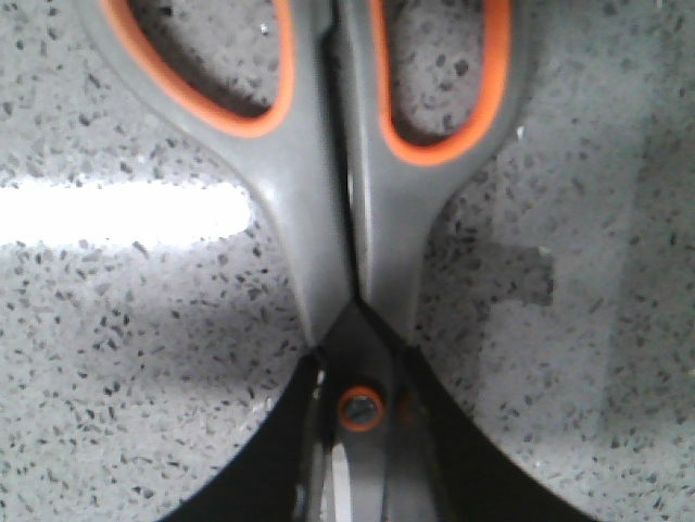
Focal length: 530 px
1. distance camera pixel (332, 383)
Tell me briefly.
Maybe 4.2 inches.
2. how much further back is pixel (232, 351) compared to pixel (417, 204)
Tell me briefly.
Depth difference is 0.8 inches.
3. Need depth of pixel (191, 499) from the camera. Tell me briefly.
2.7 inches, roughly.
4. Let me know the depth of pixel (632, 240). Tell me briefly.
It's about 4.7 inches away.
